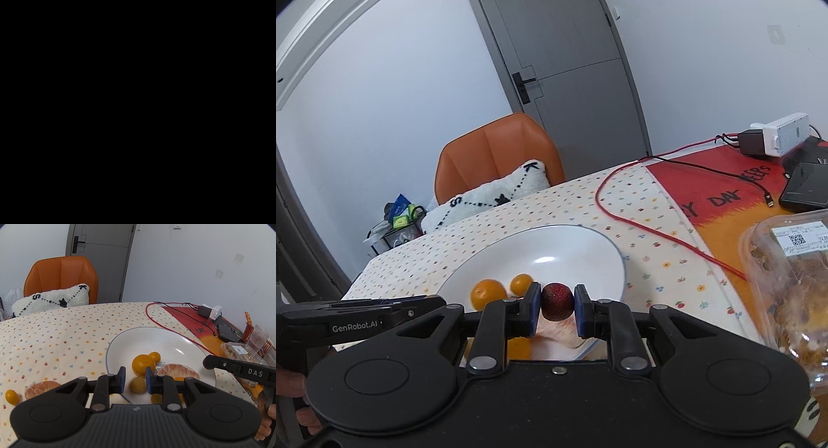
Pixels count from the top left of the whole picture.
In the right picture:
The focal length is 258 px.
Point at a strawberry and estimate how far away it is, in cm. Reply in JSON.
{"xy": [557, 302], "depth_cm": 12.6}
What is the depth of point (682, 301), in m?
0.197
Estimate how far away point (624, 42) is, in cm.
137.1
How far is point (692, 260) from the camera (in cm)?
22.9
